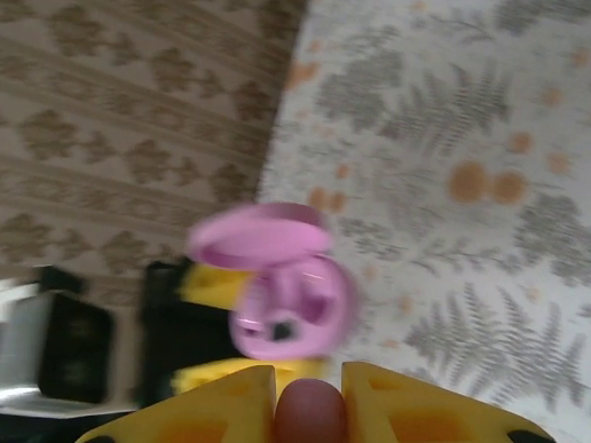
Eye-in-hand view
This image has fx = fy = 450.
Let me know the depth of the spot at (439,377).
The depth is 395 mm.
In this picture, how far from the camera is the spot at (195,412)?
The spot at (195,412) sits about 72 mm away.
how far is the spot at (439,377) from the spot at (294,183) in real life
Around 327 mm, point to point.
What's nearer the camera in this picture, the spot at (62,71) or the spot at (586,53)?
the spot at (586,53)
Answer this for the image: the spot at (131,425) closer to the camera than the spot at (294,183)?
Yes
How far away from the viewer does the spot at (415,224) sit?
Approximately 447 mm.
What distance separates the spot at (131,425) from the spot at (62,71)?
Close to 632 mm.
